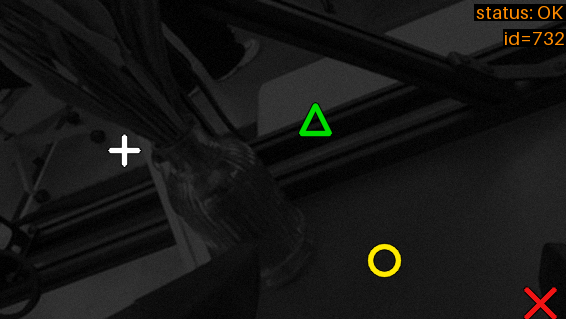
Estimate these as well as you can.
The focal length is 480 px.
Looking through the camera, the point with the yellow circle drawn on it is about 314 mm away.
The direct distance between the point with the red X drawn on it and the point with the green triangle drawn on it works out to 237 mm.
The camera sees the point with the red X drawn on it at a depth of 245 mm.
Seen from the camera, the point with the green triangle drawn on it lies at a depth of 419 mm.
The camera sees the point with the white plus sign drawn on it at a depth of 2460 mm.
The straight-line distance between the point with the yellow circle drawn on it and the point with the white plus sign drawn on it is 2297 mm.
